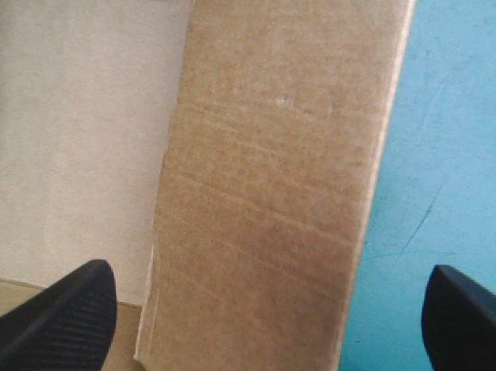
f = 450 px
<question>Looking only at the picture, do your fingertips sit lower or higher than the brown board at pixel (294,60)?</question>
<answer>Lower</answer>
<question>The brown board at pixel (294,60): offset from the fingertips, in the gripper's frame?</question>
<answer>0.7 centimetres right; 5.8 centimetres up; 3.9 centimetres forward</answer>
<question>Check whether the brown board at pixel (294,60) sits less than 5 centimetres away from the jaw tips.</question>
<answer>No</answer>
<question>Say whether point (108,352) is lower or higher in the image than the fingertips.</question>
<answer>Lower</answer>
